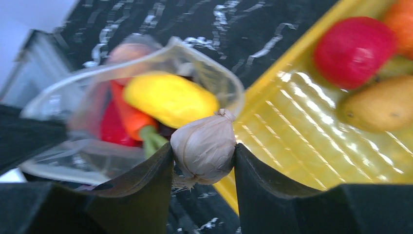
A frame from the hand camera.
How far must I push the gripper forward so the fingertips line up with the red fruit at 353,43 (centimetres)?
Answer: 11.8 cm ahead.
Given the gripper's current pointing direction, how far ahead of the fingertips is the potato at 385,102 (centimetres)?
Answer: 7.3 cm ahead.
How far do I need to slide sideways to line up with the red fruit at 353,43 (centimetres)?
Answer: 16.4 cm to the right.
